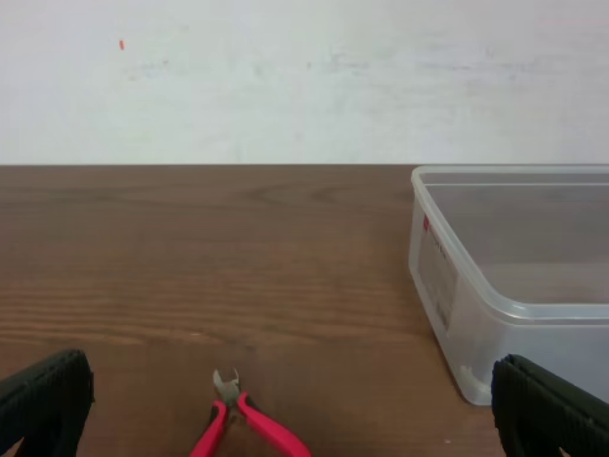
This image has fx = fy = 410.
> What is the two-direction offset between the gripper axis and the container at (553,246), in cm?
It's 25.6 centimeters to the right and 12.1 centimeters down in the gripper's frame.
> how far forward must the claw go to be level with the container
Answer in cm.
Around 28.3 centimeters forward.
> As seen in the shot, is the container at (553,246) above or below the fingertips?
In the shot, the container at (553,246) is above the fingertips.
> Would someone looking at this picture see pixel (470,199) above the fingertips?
Yes.
